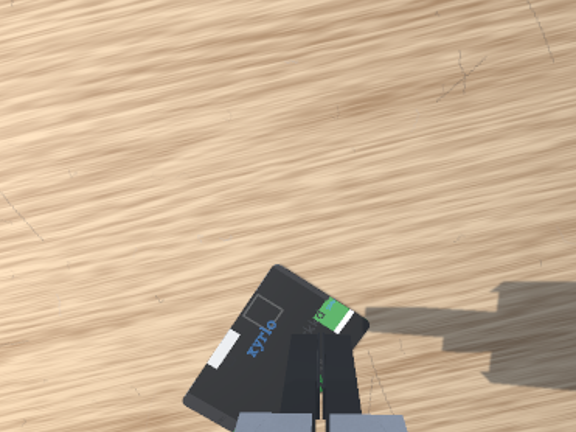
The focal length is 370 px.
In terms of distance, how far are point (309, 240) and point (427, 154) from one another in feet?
0.208

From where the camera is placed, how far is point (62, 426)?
0.191 metres

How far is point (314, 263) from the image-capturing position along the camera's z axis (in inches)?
6.57

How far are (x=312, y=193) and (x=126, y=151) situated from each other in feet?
0.269

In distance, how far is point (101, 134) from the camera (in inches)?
6.38

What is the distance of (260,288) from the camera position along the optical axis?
0.170 meters

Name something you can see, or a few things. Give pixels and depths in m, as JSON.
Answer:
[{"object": "card", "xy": [264, 345], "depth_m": 0.175}]

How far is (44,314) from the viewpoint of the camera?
18.0 cm

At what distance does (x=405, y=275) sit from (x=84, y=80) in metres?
0.162

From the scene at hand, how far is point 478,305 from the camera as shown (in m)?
0.166

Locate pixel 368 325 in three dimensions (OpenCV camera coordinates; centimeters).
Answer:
(3.8, 5.1, 17.0)

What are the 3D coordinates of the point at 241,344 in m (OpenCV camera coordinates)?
(-0.021, 0.061, 0.176)

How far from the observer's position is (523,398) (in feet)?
0.567

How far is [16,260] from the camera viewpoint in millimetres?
175
